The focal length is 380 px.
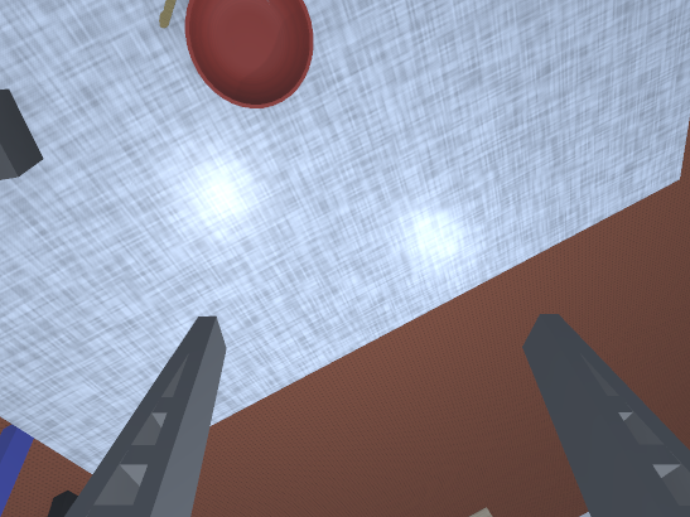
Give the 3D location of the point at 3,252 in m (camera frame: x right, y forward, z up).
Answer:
(-0.300, 0.323, 0.004)

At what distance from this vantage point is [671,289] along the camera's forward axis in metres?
2.227

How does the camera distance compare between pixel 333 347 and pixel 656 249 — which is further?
pixel 656 249

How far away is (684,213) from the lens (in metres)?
1.946

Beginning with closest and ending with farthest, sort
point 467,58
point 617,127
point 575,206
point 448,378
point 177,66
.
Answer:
point 177,66, point 467,58, point 617,127, point 575,206, point 448,378

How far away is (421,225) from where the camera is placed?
0.451 m

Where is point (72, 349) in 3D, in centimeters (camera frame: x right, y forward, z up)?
(-28.5, 38.3, -9.6)

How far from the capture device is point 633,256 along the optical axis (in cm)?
198.2

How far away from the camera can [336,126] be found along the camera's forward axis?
36.7 centimetres

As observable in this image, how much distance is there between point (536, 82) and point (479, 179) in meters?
0.108

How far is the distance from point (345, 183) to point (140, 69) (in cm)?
20.0

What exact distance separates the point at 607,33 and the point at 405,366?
160.9 centimetres

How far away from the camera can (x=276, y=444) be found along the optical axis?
5.955 ft

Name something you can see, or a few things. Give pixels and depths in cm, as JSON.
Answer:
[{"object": "bowl", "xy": [249, 35], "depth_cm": 30.8}]

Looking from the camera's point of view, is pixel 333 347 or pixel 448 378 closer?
pixel 333 347

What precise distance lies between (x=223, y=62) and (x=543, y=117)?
1.104 feet

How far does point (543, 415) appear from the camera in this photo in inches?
97.04

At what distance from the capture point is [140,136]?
0.318m
